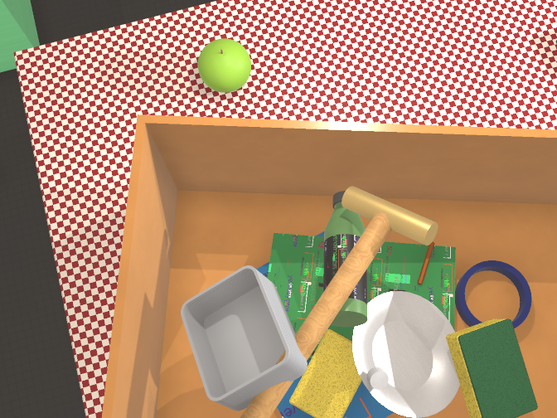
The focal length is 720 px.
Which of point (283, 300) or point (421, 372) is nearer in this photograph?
point (421, 372)

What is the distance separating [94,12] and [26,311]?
857 mm

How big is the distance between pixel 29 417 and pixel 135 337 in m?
1.123

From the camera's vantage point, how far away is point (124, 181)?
38.84 inches

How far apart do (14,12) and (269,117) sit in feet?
3.665

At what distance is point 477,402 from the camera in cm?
80.4

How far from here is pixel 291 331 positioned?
75.3cm

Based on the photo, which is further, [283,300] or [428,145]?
[283,300]

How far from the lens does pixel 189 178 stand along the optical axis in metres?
0.931

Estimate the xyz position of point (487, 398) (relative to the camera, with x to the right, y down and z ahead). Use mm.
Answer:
(234, 212, 800)

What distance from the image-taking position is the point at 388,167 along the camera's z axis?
858 millimetres

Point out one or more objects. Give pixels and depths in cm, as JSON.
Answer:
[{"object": "tray", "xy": [241, 338], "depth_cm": 78.4}, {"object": "hammer", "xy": [347, 279], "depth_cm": 76.3}]

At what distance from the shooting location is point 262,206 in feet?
3.173

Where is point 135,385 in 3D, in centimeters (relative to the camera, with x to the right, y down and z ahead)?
(-15.2, 18.7, 77.2)

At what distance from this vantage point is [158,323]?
0.883 metres

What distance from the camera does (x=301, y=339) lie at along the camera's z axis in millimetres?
746

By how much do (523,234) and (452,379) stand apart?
0.233 metres
